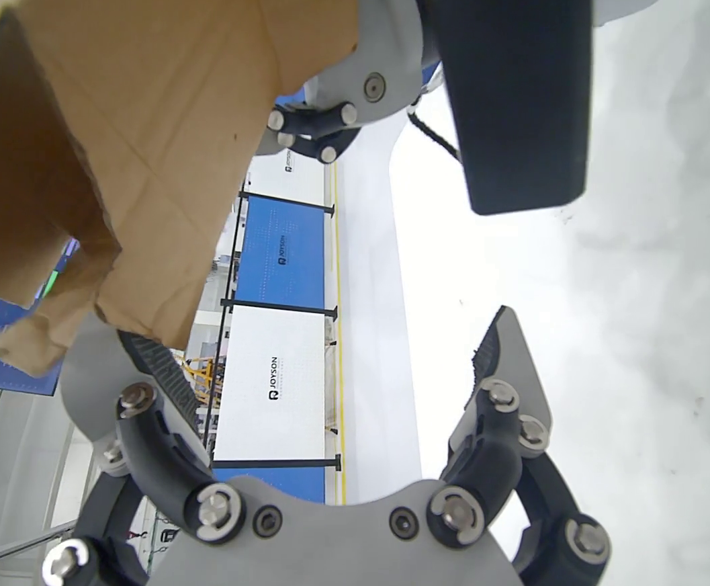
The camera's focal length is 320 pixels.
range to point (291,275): 3.36 metres.
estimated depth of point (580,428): 0.27 metres.
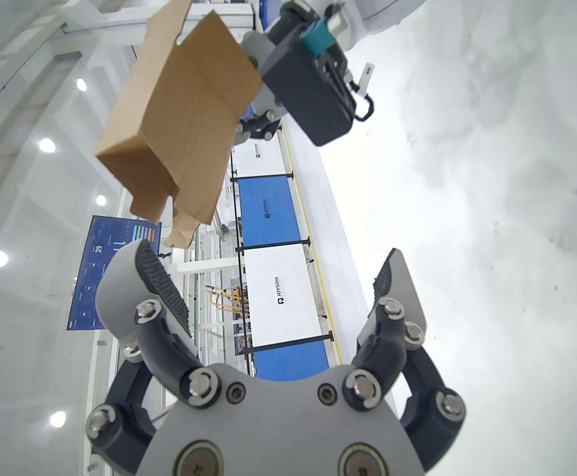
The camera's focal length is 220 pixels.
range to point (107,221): 3.05 metres.
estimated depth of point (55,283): 4.02 metres.
